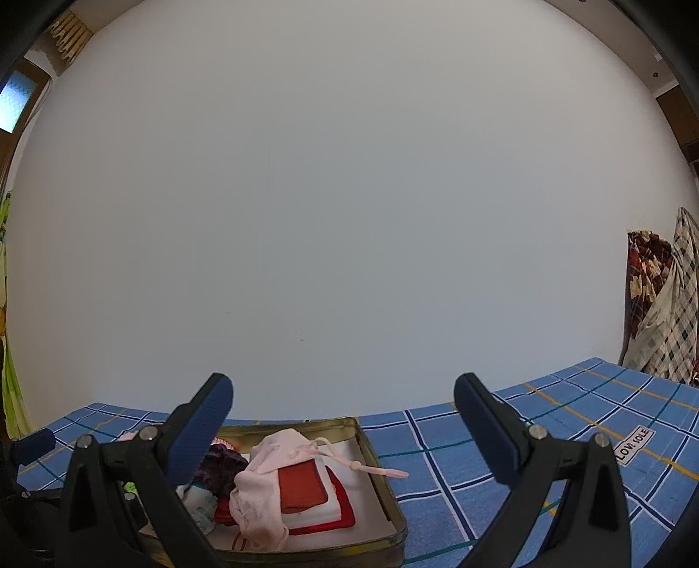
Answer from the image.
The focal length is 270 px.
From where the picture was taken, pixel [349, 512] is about 7 inches away.
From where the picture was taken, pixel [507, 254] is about 16 inches away.
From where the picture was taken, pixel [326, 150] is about 15 inches away.
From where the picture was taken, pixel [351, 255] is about 16 inches away.
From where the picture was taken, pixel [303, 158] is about 15 inches away.
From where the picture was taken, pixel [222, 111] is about 15 inches away.
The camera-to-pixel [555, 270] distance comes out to 16 inches.
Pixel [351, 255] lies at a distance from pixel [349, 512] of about 13 inches.
